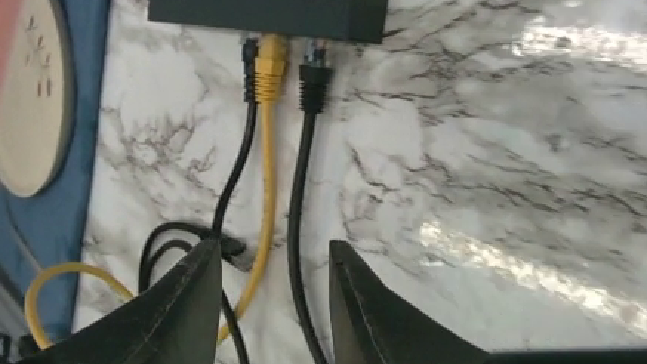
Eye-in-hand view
The arm's lateral step to align the jaws with the black plug located at <316, 70> is 0.6 in right.
Taken left-right from the claw, the yellow plug located at <271, 62> is located 0.2 in left.
The forward offset of the yellow plug located at <271, 62> from the gripper's fingertips along the approach axis is 5.7 in.
